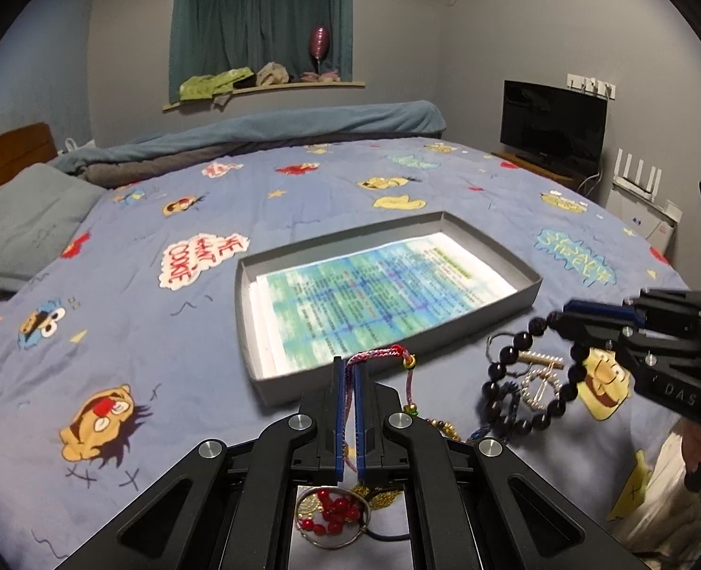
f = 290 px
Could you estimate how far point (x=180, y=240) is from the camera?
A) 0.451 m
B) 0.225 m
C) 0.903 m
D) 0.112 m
A)
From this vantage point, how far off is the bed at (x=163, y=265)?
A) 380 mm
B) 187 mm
A)
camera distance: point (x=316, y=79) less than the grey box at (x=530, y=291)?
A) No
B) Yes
A)
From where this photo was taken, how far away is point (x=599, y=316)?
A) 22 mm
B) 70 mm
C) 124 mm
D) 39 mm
C)
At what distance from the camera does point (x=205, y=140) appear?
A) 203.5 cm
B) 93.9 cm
B)
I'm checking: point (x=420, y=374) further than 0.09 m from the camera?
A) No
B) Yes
B)
